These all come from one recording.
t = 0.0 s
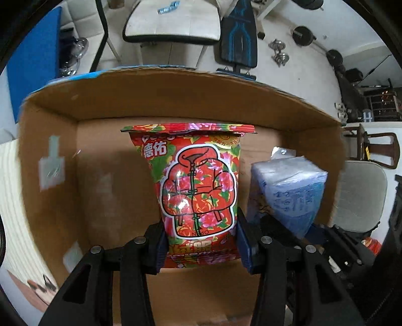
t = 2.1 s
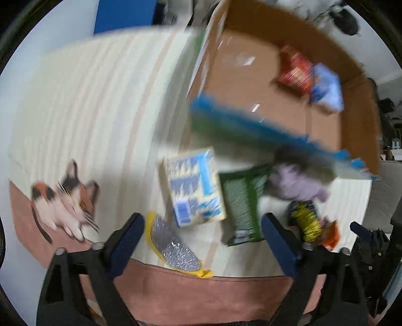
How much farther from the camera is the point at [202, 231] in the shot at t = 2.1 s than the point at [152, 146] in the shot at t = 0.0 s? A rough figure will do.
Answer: 6 inches
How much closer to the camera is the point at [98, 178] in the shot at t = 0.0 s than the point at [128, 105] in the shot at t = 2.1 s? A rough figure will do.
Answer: 2 inches
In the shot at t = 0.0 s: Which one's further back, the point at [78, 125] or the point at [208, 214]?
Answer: The point at [78, 125]
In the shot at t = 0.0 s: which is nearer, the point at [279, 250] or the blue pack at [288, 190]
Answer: The point at [279, 250]
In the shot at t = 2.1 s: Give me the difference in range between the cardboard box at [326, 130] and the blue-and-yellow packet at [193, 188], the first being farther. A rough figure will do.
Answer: About 2 inches
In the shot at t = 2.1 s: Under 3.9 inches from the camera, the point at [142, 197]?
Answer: No
